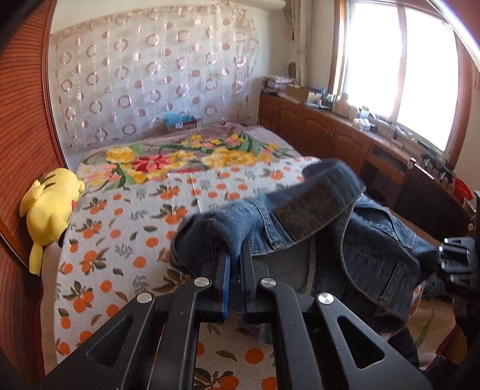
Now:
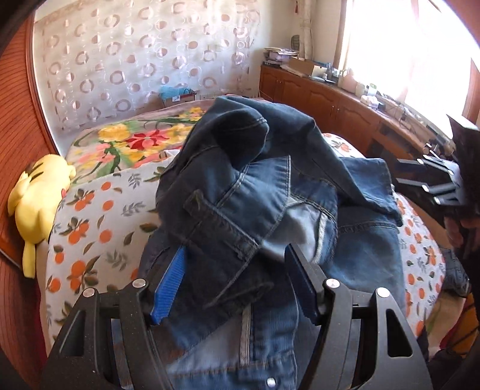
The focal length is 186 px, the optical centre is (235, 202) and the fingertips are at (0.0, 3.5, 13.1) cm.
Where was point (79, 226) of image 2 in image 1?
[93, 225]
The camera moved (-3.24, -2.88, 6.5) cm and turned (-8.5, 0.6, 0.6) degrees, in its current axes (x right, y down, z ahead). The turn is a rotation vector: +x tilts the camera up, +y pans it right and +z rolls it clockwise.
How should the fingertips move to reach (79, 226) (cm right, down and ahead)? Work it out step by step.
Same point in image 1: (93, 225)
Lens distortion: large, but it mostly cancels out here
Corrected for the turn = (93, 225) rotated by (8.5, -0.6, -0.6) degrees = (91, 199)
Parallax in y = 199 - 226 = -27 px
Pixels from centre = 199 - 202 = -3 px
Depth = (focal length * move down - pixels from centre * move ahead) / parallax = (186 * (-2.88) - (-3) * 6.5) / (-27) = (-535.68 - (-19.5)) / (-27) = -516.18 / (-27) = 19.1 cm
Right of the camera ~ -22.1 cm
Down from the camera ~ 3.3 cm
From the fingertips = (right, down, depth) - fingertips = (-22.1, 3.3, 19.1) - (0.0, 3.5, 13.1) = (-22.1, -0.2, 6.0) cm
Would closing now pinch that exact spot? no
